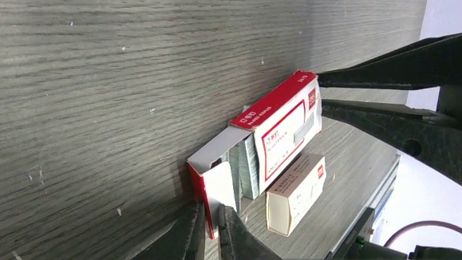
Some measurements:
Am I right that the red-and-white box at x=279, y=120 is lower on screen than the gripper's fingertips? no
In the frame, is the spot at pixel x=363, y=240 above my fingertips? no
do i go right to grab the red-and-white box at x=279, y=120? yes
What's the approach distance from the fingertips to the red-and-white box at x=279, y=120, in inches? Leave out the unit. 1.7
